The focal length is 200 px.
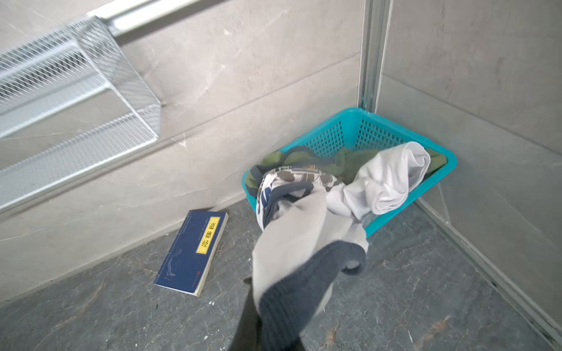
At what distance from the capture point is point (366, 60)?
1.428ft

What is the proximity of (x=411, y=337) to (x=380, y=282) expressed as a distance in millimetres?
76

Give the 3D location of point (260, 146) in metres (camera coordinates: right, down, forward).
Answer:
(-0.023, -0.069, 0.498)

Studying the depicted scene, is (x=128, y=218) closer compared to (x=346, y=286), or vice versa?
(x=346, y=286)

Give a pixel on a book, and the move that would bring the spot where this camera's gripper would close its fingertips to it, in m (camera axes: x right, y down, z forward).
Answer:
(191, 252), offset (-0.187, 0.123, 0.383)

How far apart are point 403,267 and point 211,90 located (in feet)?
1.57

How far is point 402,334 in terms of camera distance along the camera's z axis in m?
0.31

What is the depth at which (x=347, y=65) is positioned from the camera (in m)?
0.44

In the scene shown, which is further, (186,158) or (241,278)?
(186,158)

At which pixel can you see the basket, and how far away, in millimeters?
[450,164], 346 millimeters

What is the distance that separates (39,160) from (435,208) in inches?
30.96

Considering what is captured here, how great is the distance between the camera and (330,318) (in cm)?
34.1

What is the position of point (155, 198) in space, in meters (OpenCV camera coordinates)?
(-0.293, 0.056, 0.508)

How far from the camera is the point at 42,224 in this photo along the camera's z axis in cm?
46.4

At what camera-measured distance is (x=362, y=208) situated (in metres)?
0.26

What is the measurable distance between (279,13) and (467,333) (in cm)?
55.9

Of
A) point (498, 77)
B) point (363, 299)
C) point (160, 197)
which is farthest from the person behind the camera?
point (160, 197)

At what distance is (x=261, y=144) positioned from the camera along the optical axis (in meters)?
0.50

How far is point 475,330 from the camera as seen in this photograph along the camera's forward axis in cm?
28.9
